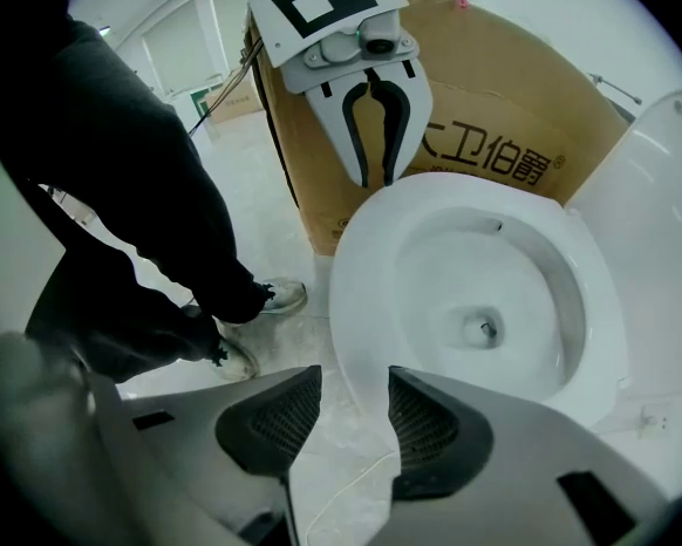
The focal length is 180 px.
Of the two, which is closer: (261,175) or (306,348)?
(306,348)

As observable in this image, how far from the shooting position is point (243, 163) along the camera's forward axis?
38.65 inches

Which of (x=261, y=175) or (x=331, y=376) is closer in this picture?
(x=331, y=376)

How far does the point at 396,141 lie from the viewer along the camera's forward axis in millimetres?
128

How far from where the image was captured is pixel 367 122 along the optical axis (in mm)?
224

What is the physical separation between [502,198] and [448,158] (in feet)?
0.40

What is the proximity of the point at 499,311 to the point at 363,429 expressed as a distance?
0.47 meters

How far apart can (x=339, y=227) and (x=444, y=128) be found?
322 mm

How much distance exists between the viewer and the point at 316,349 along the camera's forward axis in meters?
0.49

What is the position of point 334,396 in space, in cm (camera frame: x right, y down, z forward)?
(-2.3, 35.0, 44.0)

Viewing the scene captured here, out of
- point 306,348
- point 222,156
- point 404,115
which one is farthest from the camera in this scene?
point 222,156

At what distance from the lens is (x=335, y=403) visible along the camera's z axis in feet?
1.41

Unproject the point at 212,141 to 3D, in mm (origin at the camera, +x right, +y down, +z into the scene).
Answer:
(-1300, -1307, 1319)

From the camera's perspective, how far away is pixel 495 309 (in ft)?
0.98

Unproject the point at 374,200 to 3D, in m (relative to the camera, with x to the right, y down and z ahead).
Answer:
(0.037, -0.082, 0.189)

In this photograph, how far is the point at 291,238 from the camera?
66.7 cm

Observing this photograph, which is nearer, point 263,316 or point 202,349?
point 202,349

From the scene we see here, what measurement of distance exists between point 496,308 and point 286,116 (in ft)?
1.76

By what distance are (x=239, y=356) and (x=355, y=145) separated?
57.2 centimetres

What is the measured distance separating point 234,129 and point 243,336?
2.02 metres

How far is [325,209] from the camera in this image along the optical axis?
40.3 centimetres

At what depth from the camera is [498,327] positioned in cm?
29.2

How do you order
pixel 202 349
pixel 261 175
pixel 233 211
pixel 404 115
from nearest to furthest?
pixel 404 115, pixel 202 349, pixel 233 211, pixel 261 175
